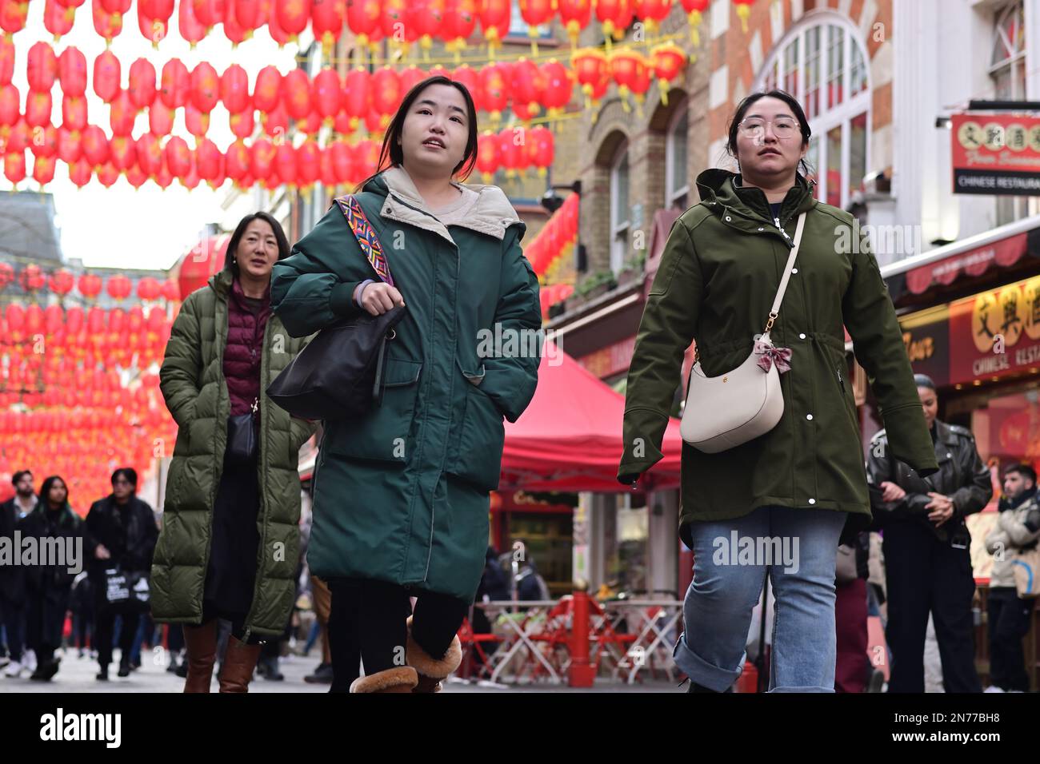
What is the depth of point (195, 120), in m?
14.984
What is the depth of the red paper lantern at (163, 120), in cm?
1505.5
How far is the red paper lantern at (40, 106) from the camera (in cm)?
1435.2
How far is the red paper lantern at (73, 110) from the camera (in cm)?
1463.3
